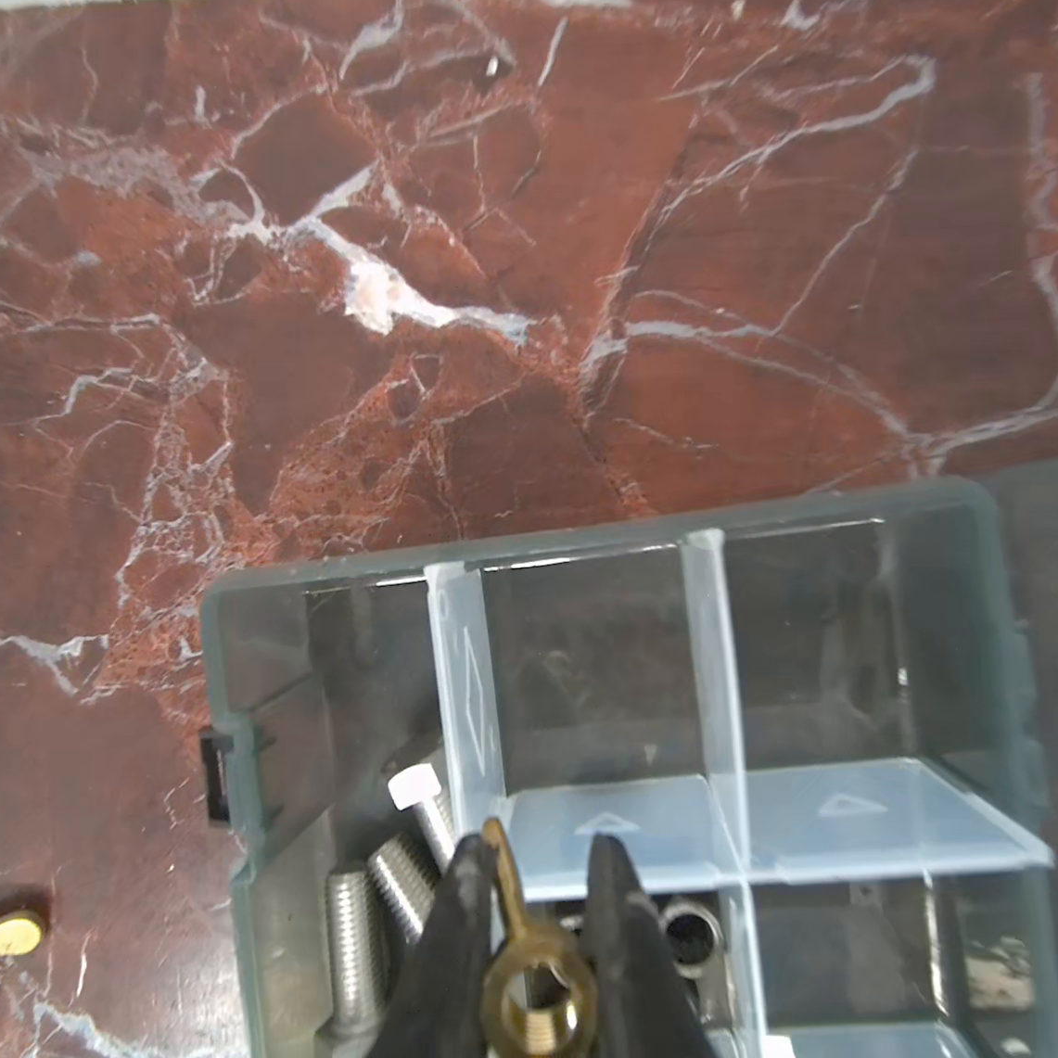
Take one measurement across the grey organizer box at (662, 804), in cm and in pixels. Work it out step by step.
Physical size ≈ 19.3 cm
Edges: (248, 850), (1039, 764)
Apparent size = sqrt((1039 - 248)^2 + (850 - 764)^2) = 796 px
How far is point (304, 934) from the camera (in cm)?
18.3
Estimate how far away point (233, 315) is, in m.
0.216
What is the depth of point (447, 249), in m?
0.208
